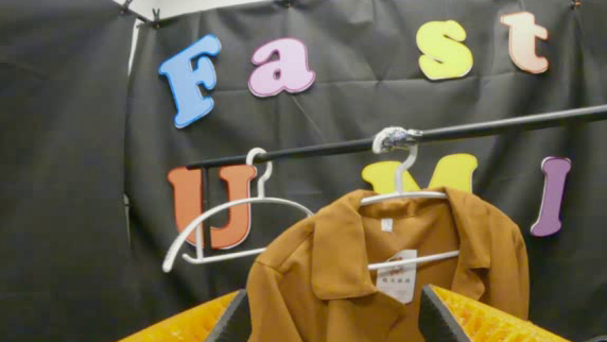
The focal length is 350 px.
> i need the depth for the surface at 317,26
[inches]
I'd estimate 40.2in.
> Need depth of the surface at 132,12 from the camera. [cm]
That's 104.3cm.
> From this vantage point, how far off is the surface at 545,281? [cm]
76.5cm, roughly.
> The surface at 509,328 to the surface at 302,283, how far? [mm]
Best guess: 294mm.
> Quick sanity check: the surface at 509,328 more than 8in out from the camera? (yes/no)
no
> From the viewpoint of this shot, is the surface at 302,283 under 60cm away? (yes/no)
yes
